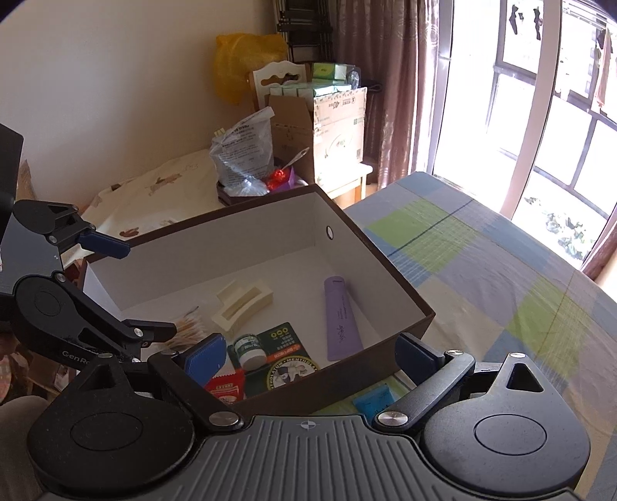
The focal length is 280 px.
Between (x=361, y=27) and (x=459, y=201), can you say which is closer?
(x=459, y=201)

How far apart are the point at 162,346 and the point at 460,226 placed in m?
0.54

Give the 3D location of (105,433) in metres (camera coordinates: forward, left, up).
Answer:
(0.041, 0.042, -0.035)

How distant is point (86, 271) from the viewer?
0.951ft

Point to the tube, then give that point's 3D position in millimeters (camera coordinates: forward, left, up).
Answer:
[341,316], at (347, -42, -62)

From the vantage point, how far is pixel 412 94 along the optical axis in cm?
121.8

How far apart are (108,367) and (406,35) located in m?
1.62

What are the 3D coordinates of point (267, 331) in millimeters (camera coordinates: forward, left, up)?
(355, 51, -83)

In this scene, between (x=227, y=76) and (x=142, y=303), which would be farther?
(x=227, y=76)

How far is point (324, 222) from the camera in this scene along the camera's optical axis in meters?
0.40

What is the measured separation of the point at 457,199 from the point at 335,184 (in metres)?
0.78

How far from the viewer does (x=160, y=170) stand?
1.35 metres

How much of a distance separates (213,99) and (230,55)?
31.0 centimetres

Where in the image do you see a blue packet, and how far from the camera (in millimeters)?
[376,403], 284 millimeters

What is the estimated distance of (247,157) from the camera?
1.07 m

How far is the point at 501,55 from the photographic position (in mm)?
1041

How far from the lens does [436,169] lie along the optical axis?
1755 mm

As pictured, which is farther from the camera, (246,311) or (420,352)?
(246,311)

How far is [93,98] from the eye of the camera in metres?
0.93
